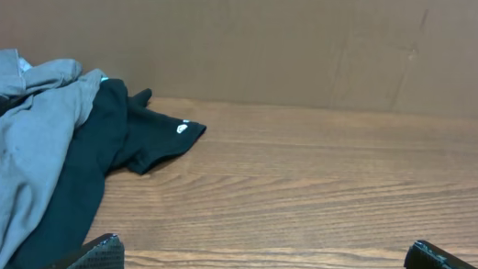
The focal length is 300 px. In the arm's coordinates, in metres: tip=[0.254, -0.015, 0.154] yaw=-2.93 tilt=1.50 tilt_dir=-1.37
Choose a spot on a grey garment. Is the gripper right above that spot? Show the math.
Grey garment: pixel (18, 172)
Going straight down, the gripper lands: below the picture
Error right in the picture ~ -0.237 m
Error up in the picture ~ 0.177 m
Picture right, in the arm's axes = (cos(yaw), sin(yaw)) = (cos(-2.93), sin(-2.93)) = (-0.978, -0.210)
Picture up, in the arm's axes = (-sin(yaw), cos(yaw)) = (0.210, -0.978)
Move = error right * picture right + error up * picture up = -0.237 * (-0.978, -0.210) + 0.177 * (0.210, -0.978) = (0.269, -0.123) m
New position = tip + move = (0.254, -0.015) + (0.269, -0.123) = (0.523, -0.138) m
Length of the move = sqrt(0.269**2 + (-0.123)**2) = 0.296 m
Lined up (within 0.02 m)? 0.296 >= 0.02, so no
